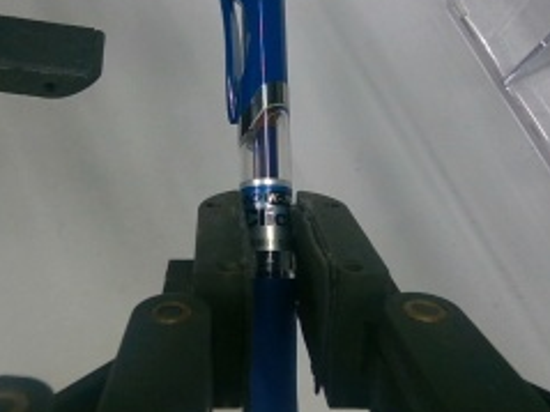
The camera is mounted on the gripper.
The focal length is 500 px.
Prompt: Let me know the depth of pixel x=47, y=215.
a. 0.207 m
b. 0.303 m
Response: a

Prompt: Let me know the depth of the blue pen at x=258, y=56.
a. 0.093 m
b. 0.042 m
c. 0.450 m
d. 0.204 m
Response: a

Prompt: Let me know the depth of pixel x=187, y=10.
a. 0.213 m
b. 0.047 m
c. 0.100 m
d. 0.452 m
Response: a

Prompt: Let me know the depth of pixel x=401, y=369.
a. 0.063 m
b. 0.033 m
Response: a

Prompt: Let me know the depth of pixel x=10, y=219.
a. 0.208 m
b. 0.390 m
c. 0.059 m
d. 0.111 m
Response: a

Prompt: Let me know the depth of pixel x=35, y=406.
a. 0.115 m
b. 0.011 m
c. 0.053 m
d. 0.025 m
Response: c

